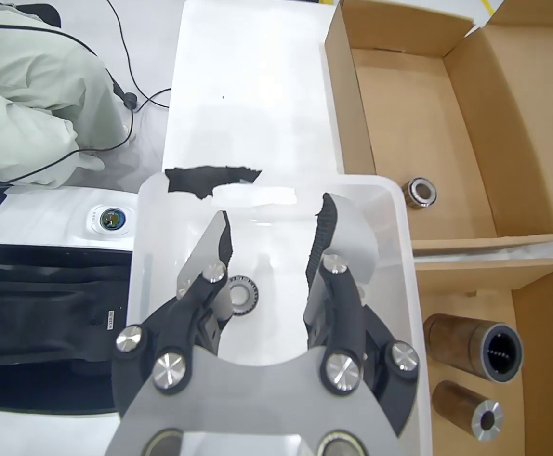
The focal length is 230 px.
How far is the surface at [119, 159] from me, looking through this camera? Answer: 803 millimetres or so.
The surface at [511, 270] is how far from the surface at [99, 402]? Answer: Just about 653 millimetres.
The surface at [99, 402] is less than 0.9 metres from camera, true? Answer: Yes.
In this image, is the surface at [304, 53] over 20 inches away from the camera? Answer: No.
